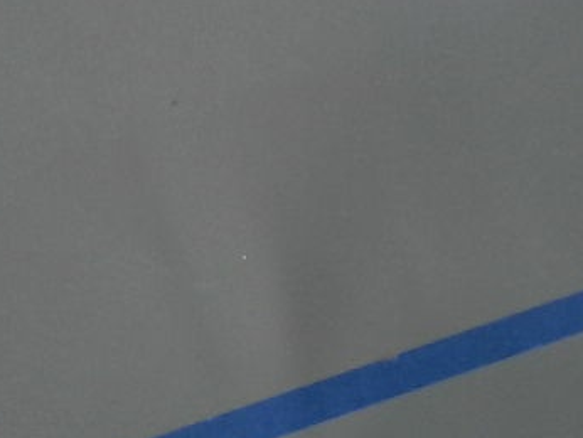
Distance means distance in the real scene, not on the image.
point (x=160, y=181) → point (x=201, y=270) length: 2.4 cm
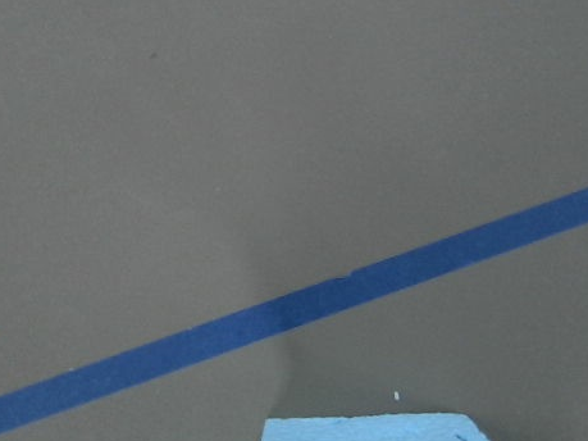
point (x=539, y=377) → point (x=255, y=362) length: 8.5 cm
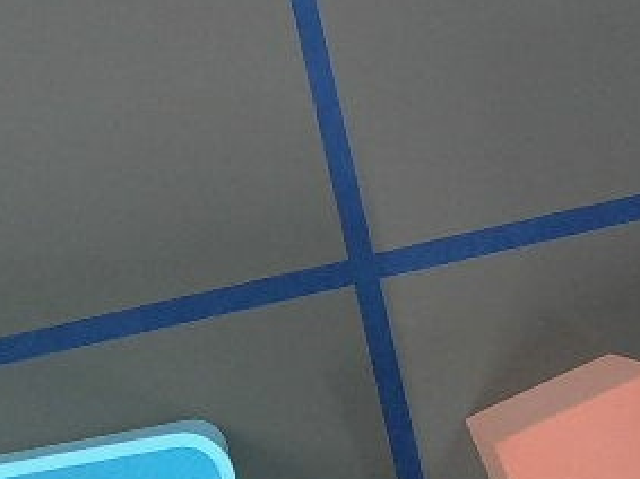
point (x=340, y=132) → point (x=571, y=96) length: 9.4 cm
